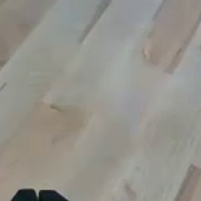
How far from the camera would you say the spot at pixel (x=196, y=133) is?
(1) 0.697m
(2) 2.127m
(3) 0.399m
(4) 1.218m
(3)
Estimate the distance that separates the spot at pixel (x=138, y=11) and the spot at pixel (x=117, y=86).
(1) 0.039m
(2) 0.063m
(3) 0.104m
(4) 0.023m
(3)
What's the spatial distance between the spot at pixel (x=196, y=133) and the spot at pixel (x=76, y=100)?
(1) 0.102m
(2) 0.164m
(1)
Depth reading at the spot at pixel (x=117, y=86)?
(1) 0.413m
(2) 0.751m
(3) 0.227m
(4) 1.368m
(1)
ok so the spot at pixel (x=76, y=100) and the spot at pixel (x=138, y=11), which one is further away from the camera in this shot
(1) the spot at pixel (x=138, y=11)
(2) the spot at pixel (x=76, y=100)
(1)
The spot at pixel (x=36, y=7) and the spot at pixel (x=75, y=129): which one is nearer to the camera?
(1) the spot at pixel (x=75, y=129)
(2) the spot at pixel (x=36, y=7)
(1)
